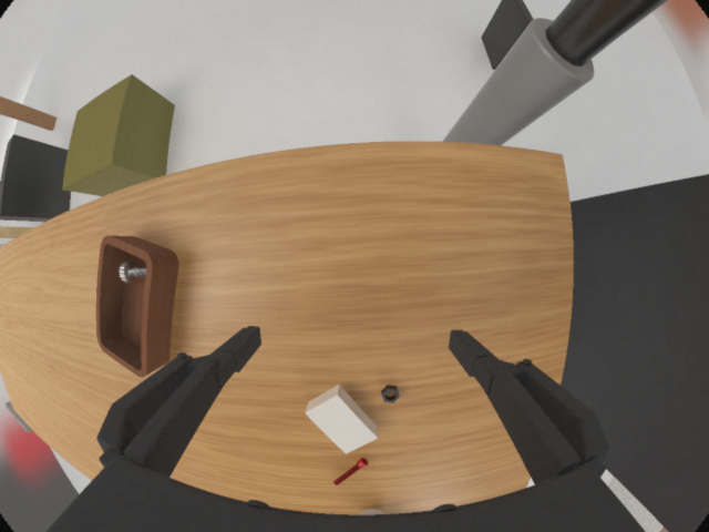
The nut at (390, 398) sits 19.4 centimeters from the camera.
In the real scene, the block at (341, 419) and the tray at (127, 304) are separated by 23.0 centimeters, point to point.
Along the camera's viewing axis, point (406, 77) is 96.1 centimeters out.
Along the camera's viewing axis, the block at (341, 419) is 18.2 centimeters out.
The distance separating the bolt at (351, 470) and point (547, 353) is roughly 20.9 centimeters.
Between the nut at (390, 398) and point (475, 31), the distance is 163.5 centimeters.
